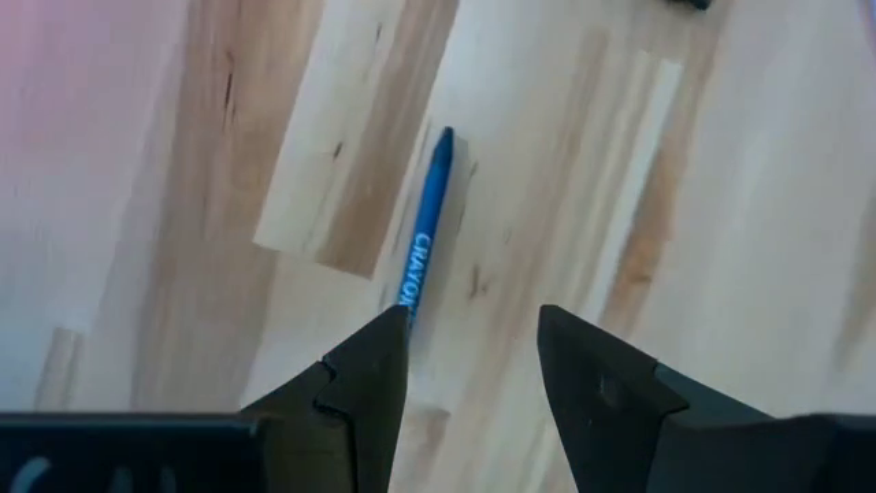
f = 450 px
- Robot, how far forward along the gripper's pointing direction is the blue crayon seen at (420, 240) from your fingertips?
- 5.4 cm
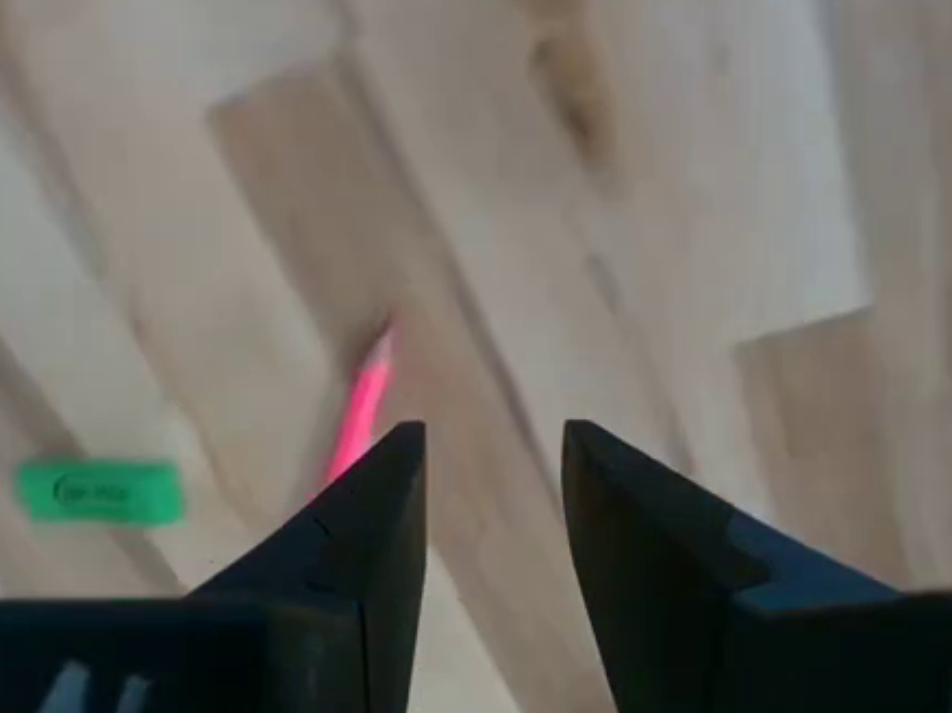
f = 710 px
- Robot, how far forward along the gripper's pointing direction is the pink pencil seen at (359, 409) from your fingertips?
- 8.0 cm
